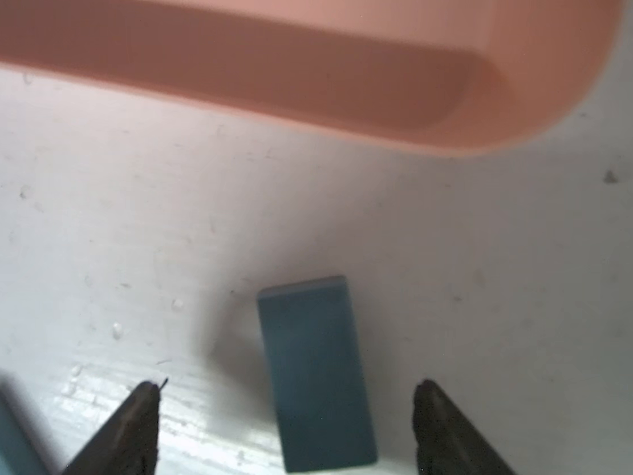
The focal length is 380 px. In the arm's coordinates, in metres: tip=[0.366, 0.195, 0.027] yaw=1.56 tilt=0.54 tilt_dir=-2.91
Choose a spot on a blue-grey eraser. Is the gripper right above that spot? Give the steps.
Blue-grey eraser: pixel (315, 371)
Spot straight below the gripper: (293, 389)
Gap right in the image ≈ 0.006 m
Gap up in the image ≈ 0.004 m
Image right, in the arm's axes = (cos(yaw), sin(yaw)) = (cos(1.56), sin(1.56)) = (0.011, 1.000)
Image up, in the arm's axes = (-sin(yaw), cos(yaw)) = (-1.000, 0.011)
Move = gap right × image right + gap up × image up = 0.006 × (0.011, 1.000) + 0.004 × (-1.000, 0.011) = (-0.004, 0.006) m
Goal = tip + move = (0.366, 0.195) + (-0.004, 0.006) = (0.362, 0.201) m
Distance to move = √((-0.004)² + 0.006²) = 0.007 m
Lined up (within 0.02 m)? 0.007 < 0.02, so yes
